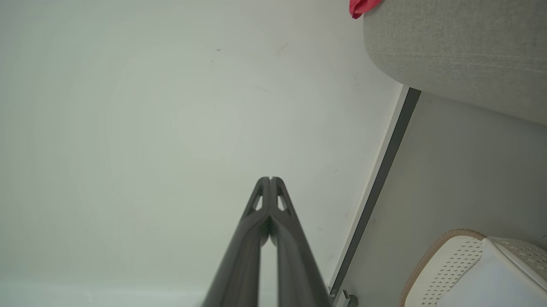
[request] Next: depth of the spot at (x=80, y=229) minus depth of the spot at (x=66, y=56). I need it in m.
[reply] 0.264 meters
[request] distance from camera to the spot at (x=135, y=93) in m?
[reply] 0.562 meters
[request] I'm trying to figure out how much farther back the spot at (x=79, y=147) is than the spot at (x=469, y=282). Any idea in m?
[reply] 0.205 meters
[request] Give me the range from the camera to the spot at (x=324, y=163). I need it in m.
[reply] 0.718 meters
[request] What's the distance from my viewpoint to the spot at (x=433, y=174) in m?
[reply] 0.573 meters
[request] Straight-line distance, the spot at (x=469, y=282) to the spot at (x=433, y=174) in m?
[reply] 0.279 meters
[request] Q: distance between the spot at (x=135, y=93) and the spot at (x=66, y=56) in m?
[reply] 0.182 meters
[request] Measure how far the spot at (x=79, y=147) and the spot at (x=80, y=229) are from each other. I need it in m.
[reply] 0.358 meters
